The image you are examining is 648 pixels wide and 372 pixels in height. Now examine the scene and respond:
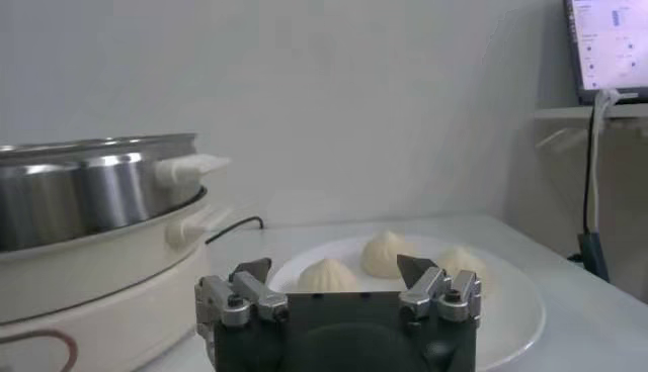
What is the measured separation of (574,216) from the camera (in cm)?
81.6

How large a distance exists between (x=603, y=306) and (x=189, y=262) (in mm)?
488

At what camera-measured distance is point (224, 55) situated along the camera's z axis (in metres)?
0.659

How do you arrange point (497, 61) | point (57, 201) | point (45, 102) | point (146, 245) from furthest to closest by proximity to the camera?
point (497, 61) → point (45, 102) → point (146, 245) → point (57, 201)

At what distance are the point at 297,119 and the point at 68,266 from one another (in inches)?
19.65

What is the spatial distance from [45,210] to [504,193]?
832 millimetres

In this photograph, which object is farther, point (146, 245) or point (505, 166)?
point (505, 166)

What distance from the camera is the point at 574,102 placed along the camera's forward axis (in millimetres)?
758

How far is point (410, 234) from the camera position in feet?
2.190

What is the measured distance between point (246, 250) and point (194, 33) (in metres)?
0.427

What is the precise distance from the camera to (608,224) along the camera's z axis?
2.501 feet

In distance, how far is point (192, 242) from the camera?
359 mm

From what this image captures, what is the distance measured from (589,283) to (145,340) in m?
0.545

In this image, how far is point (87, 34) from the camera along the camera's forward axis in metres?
0.621

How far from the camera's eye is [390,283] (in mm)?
471

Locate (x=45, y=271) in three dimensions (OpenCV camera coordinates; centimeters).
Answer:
(-23.0, 6.6, 27.0)

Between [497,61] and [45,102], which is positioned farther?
[497,61]

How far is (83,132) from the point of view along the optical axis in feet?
2.153

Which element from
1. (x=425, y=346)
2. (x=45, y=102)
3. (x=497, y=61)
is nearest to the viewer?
(x=425, y=346)

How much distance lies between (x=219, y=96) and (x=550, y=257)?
664 mm

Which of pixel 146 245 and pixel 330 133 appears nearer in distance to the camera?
pixel 146 245

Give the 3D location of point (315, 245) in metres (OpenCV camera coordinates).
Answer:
(-0.023, 0.104, 0.631)

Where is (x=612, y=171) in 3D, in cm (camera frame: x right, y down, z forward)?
(62.0, -4.1, 72.5)
